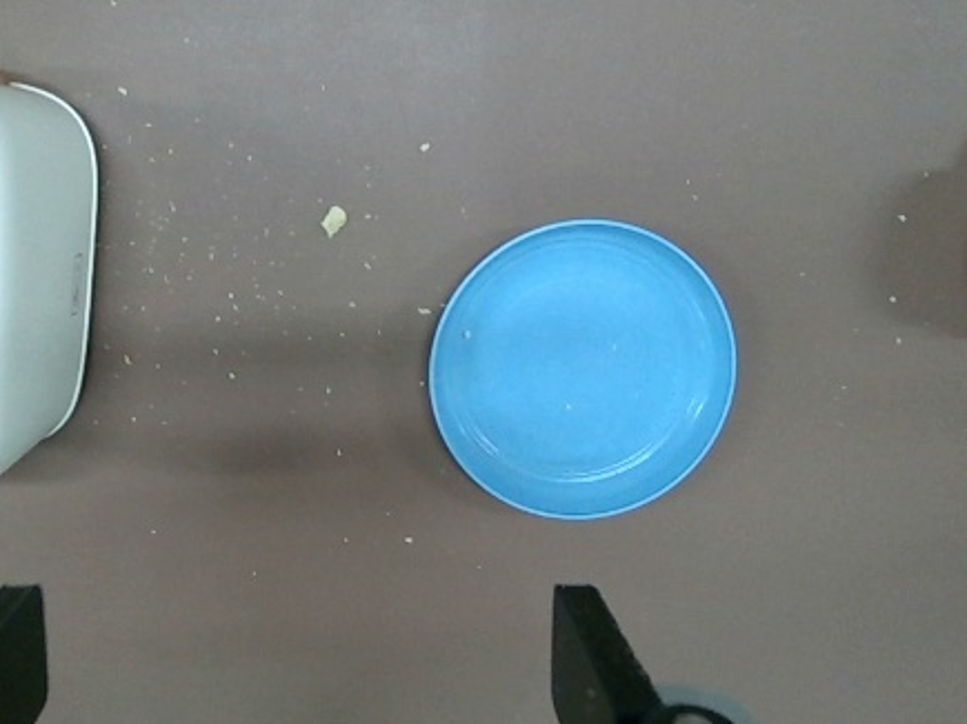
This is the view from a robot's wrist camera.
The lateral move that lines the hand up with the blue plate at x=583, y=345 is 15.9 centimeters to the right.
